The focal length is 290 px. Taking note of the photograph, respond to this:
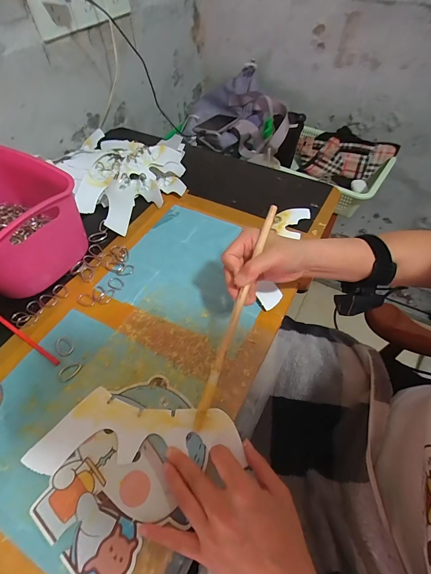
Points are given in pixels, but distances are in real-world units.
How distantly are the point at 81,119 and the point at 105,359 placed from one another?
0.606 metres

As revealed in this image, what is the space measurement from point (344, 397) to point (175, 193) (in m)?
0.477

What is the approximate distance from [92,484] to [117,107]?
2.731 ft

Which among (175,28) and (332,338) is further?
(175,28)

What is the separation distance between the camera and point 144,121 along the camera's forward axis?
0.980 m

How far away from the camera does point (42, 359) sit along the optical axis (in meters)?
0.384

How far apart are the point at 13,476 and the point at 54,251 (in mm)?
277

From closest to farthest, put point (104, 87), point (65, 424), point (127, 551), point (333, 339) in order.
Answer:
point (127, 551) < point (65, 424) < point (333, 339) < point (104, 87)

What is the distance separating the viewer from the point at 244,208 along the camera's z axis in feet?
1.906

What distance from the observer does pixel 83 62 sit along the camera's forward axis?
0.640 metres

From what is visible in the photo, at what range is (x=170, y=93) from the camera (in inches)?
35.68

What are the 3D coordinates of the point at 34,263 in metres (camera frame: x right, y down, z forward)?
(-0.248, -0.033, 0.400)

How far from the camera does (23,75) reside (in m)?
0.545

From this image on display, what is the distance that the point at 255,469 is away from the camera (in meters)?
0.293

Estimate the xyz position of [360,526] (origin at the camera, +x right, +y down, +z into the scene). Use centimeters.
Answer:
(17.3, 28.4, 34.6)

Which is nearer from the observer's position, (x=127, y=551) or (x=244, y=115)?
(x=127, y=551)

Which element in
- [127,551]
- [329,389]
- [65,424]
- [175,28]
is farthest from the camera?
[175,28]

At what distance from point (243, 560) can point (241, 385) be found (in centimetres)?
16.2

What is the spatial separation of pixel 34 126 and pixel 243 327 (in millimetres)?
589

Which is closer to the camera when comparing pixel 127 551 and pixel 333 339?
pixel 127 551

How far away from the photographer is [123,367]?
376 millimetres

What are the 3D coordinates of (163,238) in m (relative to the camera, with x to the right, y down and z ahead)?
(-0.093, -0.087, 0.520)

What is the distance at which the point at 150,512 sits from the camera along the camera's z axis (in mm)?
286
